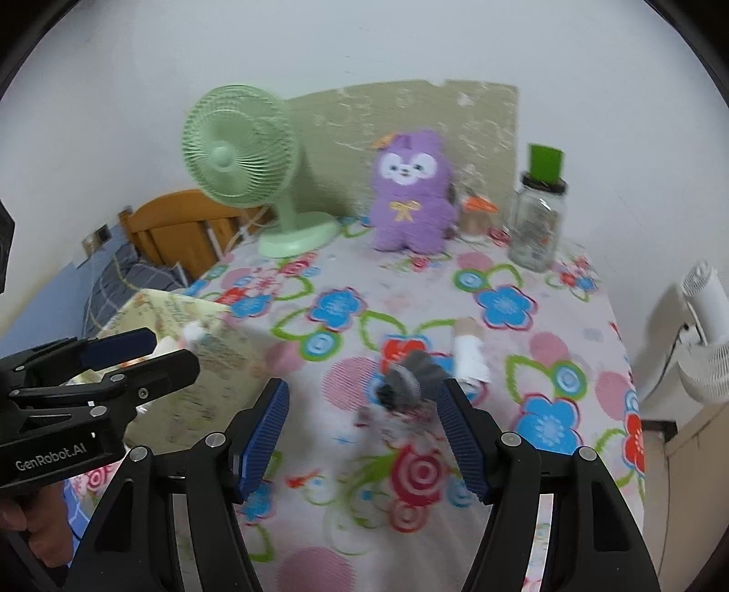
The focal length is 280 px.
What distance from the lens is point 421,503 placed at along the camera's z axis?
17.4cm

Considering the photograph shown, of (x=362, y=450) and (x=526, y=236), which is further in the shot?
(x=526, y=236)

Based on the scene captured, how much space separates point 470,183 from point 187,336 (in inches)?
19.65

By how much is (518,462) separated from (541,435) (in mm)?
187

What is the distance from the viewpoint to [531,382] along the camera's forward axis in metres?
0.235

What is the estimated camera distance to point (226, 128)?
300mm

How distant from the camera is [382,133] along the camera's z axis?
0.447 meters

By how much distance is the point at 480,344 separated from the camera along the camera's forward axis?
26.8 centimetres

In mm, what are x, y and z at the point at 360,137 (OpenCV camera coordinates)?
(-4, -336, 467)

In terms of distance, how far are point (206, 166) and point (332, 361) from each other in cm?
35.6

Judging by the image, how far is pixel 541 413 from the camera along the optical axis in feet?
0.686

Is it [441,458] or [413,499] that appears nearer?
[413,499]

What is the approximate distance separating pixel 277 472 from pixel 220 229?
0.733 metres

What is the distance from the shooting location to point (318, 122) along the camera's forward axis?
18.41 inches

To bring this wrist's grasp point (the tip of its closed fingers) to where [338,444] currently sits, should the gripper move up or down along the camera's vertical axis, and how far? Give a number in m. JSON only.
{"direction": "down", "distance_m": 0.078}

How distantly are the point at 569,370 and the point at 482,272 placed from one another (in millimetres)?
194

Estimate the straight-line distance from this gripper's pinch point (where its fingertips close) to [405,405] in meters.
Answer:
0.107

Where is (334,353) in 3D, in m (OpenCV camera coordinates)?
(-0.031, 0.045, 0.304)

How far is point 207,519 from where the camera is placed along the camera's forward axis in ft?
0.139

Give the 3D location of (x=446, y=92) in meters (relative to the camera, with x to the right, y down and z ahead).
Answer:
(0.142, -0.373, 0.353)

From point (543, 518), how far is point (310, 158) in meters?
0.675

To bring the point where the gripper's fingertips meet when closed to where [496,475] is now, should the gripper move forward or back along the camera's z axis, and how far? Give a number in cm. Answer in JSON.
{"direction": "back", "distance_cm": 6.7}

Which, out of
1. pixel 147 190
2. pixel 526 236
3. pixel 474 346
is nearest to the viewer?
pixel 474 346

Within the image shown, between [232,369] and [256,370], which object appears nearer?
[232,369]

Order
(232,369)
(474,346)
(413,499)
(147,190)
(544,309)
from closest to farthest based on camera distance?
1. (413,499)
2. (232,369)
3. (474,346)
4. (544,309)
5. (147,190)

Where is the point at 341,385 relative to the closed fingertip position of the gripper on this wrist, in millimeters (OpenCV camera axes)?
(-21, 36, 141)

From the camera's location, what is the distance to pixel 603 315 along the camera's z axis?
0.279 m
